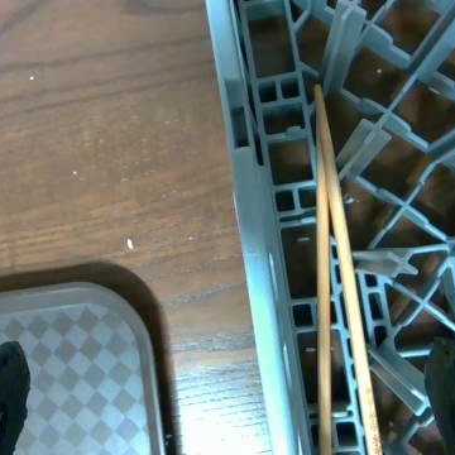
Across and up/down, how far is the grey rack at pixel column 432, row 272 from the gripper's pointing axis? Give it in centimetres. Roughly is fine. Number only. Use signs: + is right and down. 12, 5
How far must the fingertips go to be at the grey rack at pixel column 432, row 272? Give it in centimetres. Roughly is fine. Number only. 18
